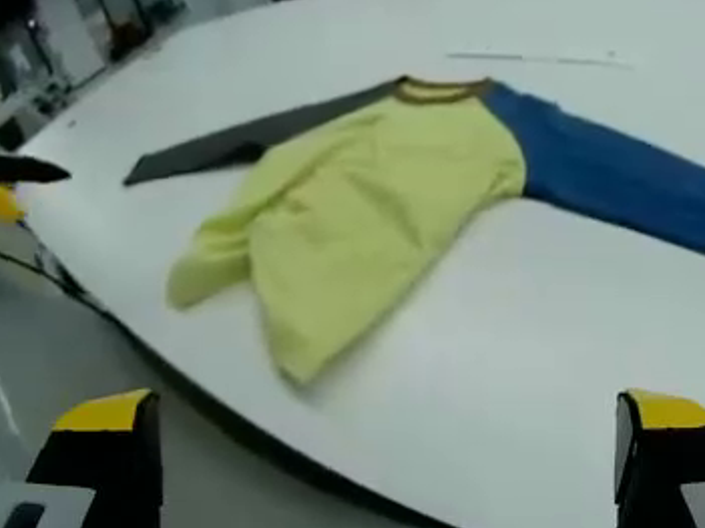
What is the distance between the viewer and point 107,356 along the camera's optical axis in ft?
1.26

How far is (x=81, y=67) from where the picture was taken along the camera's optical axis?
4.28m

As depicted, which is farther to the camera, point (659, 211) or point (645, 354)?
point (659, 211)

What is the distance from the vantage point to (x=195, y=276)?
0.38 meters

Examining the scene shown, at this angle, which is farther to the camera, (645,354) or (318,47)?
(318,47)

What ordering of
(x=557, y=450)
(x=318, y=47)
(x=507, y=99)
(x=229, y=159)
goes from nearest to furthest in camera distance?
(x=557, y=450)
(x=507, y=99)
(x=229, y=159)
(x=318, y=47)

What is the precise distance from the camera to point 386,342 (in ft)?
0.97

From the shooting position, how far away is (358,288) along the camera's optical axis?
1.039 ft

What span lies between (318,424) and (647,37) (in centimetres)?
69.8

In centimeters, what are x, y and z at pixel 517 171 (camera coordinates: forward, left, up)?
(36.0, -15.0, 8.2)

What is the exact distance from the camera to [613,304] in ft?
0.83

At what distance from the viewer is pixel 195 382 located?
1.061ft

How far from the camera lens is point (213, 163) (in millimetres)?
564

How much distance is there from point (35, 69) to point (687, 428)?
6006 millimetres

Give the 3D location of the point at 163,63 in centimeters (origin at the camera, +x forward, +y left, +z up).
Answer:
(128.0, 68.5, 68.4)

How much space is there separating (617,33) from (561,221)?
0.46m

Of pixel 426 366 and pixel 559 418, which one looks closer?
pixel 559 418

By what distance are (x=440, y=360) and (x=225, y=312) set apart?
0.19 m

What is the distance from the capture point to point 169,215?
1.677ft

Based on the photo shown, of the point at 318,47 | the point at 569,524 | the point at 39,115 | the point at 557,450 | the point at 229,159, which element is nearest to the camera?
the point at 569,524

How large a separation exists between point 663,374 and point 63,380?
52.7 cm

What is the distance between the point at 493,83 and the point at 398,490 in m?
0.47

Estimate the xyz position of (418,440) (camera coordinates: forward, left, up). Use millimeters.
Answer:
(241, -38, -108)
